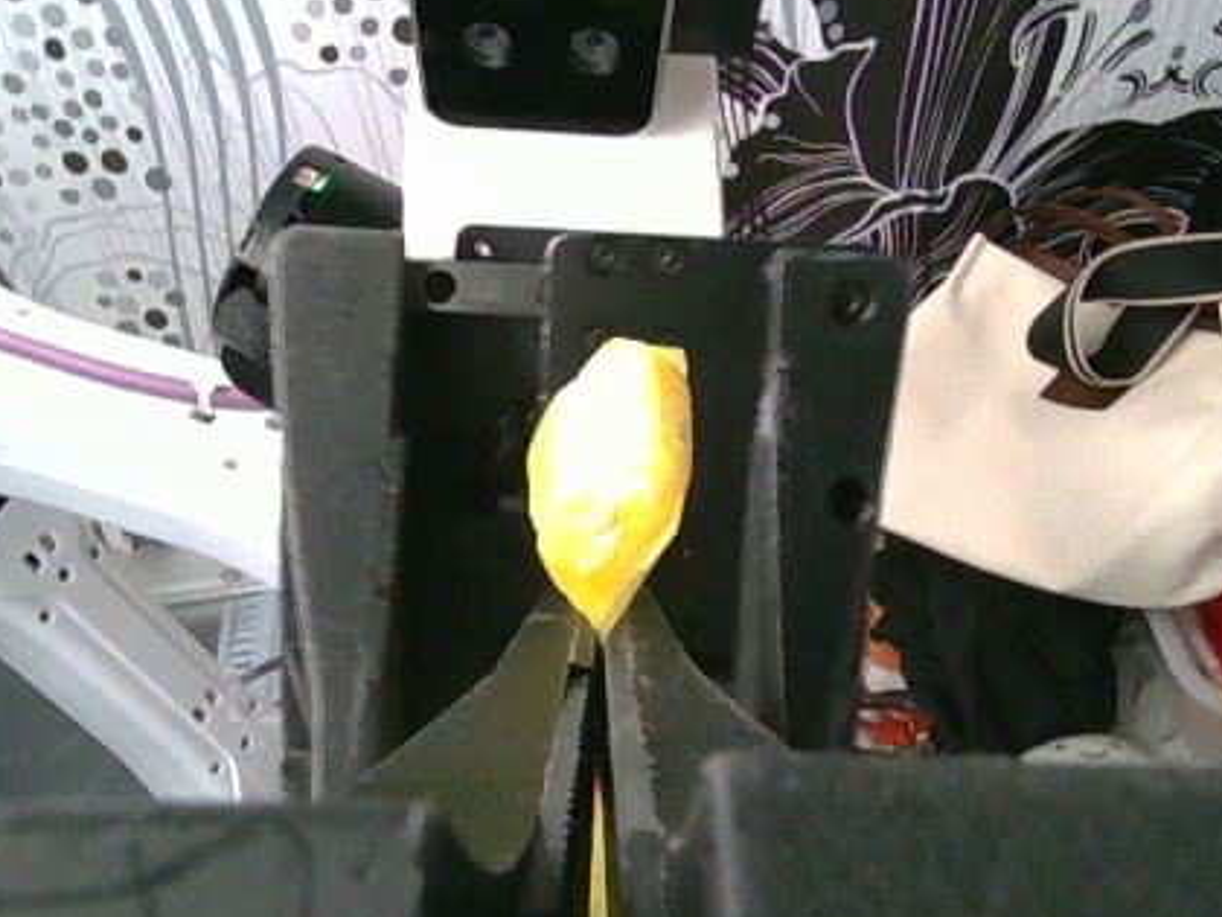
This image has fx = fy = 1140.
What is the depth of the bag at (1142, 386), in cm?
65.9
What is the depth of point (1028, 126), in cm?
74.1
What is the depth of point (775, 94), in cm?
70.4
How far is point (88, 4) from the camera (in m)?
0.610
